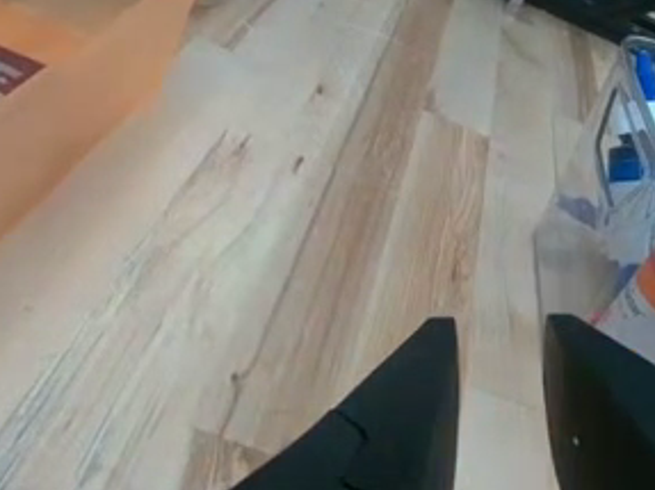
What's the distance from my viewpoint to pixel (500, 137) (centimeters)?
Its depth is about 44.6 centimeters.
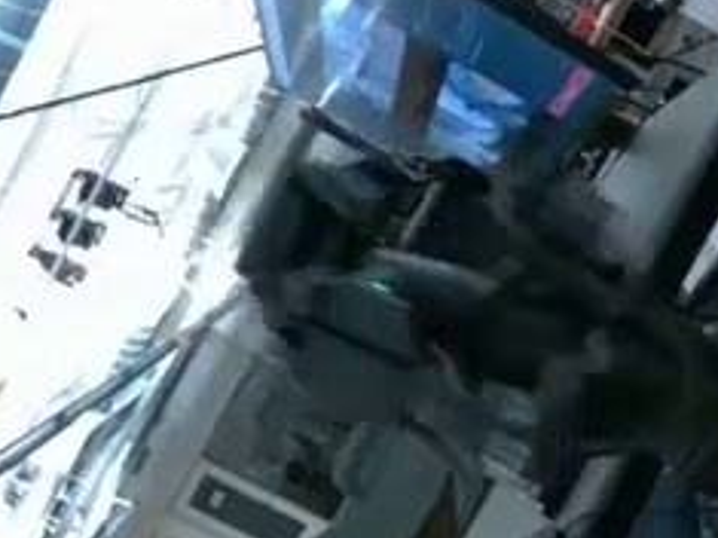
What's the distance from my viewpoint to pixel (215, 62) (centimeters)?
Its depth is about 401.1 centimeters.
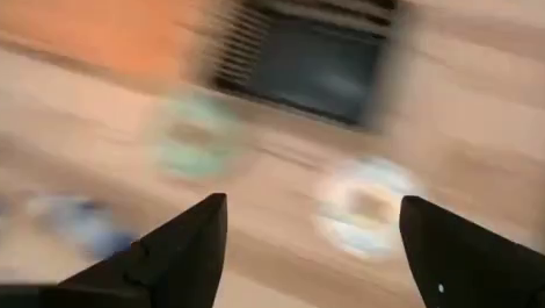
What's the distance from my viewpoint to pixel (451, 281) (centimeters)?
Its depth is about 7.9 centimeters.
